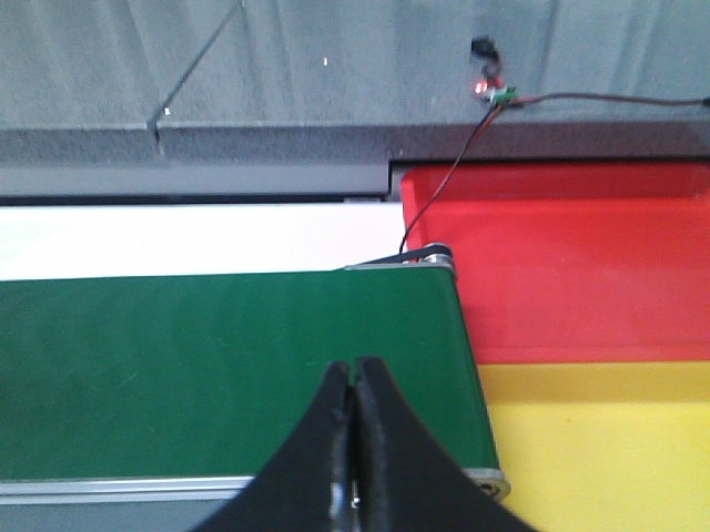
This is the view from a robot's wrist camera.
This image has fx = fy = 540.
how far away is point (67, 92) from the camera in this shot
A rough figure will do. Roughly 57 cm.
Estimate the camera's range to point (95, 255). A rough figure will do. Looks like 52 cm.
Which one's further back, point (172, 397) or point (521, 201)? It would be point (521, 201).
